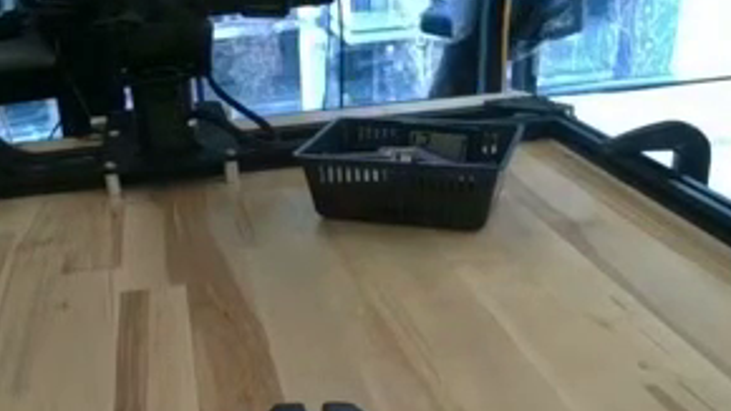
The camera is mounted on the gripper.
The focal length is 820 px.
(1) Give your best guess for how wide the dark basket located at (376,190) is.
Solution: 14cm.
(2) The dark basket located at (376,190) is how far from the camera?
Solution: 61cm.
